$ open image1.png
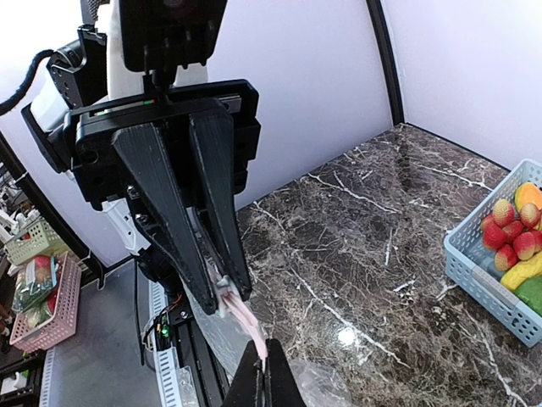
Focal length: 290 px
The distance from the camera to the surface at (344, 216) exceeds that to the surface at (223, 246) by 47.9 cm.
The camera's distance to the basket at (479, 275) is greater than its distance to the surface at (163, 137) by 17.0 cm.
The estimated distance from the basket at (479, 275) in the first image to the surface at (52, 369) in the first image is 88.5 cm.
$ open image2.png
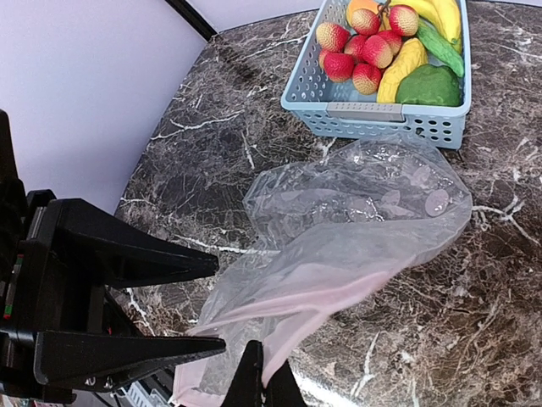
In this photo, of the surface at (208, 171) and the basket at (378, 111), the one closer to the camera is the basket at (378, 111).
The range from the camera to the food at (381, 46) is 27.9 cm.
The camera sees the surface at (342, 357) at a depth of 26.1 cm.
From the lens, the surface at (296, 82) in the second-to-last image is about 68.5 cm away.
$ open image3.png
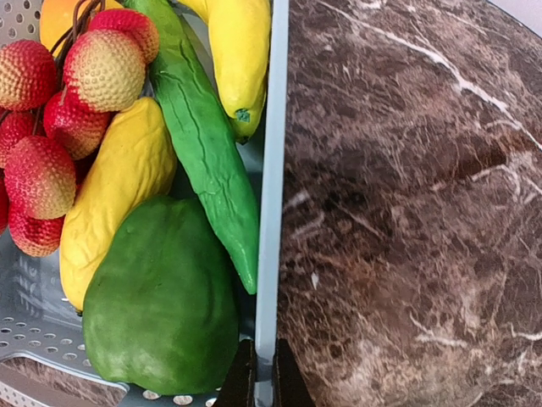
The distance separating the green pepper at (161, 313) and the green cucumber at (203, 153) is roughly 6.6 cm.
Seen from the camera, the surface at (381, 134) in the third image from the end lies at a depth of 78.5 cm.
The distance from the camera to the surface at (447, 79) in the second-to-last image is 23.5 cm.
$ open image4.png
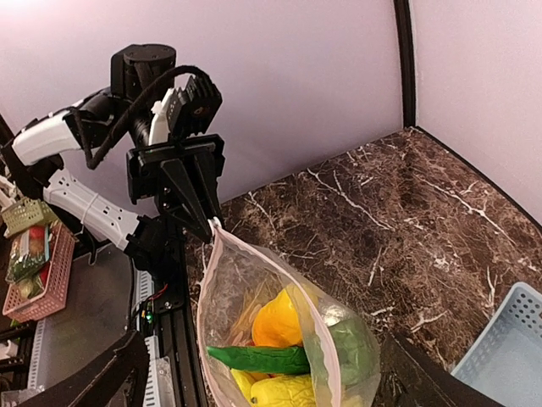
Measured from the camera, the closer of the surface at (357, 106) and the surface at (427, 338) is the surface at (427, 338).
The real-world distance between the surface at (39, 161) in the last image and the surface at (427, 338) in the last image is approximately 71.2 cm.
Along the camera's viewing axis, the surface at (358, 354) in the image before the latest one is 15.8 cm out.
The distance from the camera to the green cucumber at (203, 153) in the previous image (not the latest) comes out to 11.7 cm.
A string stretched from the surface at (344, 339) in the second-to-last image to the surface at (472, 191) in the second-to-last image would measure 13.5 cm.
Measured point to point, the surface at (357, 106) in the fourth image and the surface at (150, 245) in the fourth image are 61.4 cm apart.
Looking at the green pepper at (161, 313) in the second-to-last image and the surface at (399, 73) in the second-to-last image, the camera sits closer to the green pepper at (161, 313) in the second-to-last image.
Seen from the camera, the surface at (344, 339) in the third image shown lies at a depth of 15.9 cm.
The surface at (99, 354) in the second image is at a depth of 8.6 cm.
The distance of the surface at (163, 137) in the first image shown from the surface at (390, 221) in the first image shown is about 50.6 cm.
